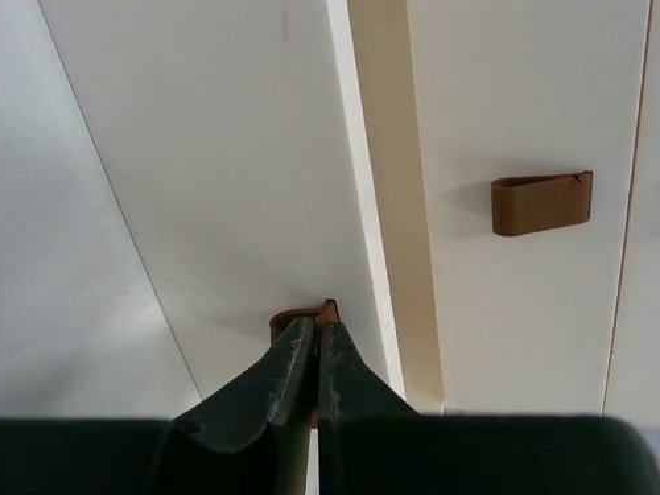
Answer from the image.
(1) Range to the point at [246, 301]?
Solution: 157 mm
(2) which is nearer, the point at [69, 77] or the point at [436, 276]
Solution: The point at [69, 77]
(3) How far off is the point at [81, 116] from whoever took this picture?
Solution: 138 mm
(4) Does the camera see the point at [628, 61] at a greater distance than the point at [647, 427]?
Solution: No
